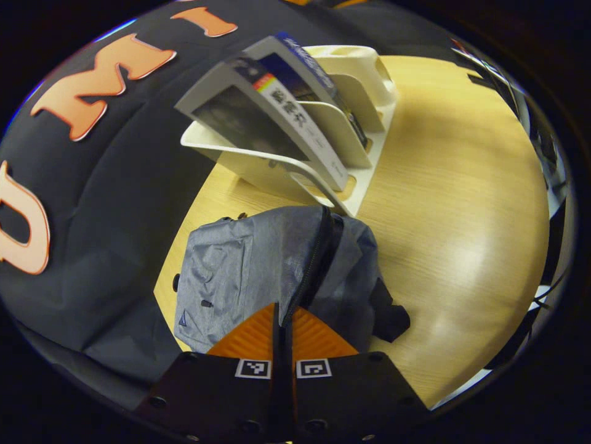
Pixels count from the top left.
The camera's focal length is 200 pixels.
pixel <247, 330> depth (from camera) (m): 0.094
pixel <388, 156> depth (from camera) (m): 0.256
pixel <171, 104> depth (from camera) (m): 0.354
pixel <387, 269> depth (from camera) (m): 0.206
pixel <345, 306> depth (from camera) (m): 0.171
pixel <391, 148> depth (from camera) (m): 0.256
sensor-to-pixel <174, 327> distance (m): 0.305
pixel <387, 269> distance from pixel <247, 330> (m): 0.176
